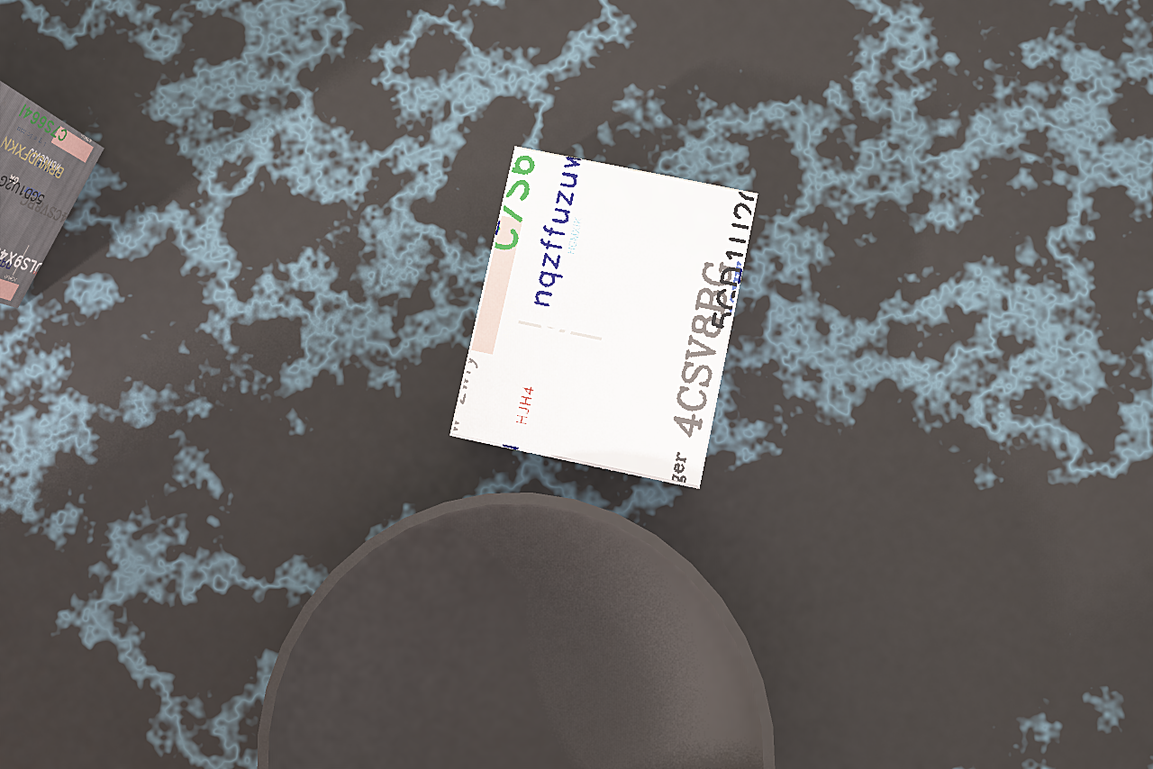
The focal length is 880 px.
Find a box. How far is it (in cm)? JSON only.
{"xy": [605, 317], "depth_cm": 25.4}
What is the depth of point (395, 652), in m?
0.266
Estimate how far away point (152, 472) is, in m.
0.281
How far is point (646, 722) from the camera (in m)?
0.265
